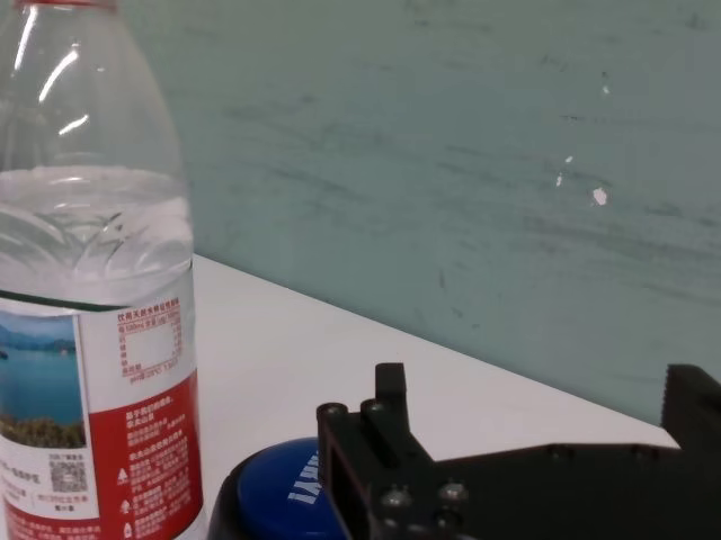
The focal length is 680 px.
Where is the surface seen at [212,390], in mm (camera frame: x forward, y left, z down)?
(410, 95, 67)

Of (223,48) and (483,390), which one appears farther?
(223,48)

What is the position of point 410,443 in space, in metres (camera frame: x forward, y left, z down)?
(0.135, -0.008, 0.033)

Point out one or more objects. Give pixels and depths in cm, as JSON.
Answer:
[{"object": "button", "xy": [277, 491], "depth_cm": 25.2}, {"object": "bottle", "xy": [96, 281], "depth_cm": 18.9}]

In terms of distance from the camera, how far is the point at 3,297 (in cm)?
18.7

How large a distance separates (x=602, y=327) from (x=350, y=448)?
303mm

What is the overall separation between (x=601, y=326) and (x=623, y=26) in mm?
166

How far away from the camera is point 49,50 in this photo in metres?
0.19

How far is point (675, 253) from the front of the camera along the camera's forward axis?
0.36 m

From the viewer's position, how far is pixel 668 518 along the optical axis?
10.2 cm

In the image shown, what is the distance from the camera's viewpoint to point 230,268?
64.7cm

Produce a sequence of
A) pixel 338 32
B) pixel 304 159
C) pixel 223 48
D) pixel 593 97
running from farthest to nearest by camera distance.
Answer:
1. pixel 223 48
2. pixel 304 159
3. pixel 338 32
4. pixel 593 97

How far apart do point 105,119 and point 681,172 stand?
0.29m

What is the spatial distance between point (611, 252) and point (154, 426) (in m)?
0.28

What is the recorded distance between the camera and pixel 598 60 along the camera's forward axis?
0.37 meters

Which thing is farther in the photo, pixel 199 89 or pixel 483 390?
pixel 199 89

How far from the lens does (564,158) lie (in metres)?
0.40

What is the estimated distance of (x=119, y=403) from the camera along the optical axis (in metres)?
0.20
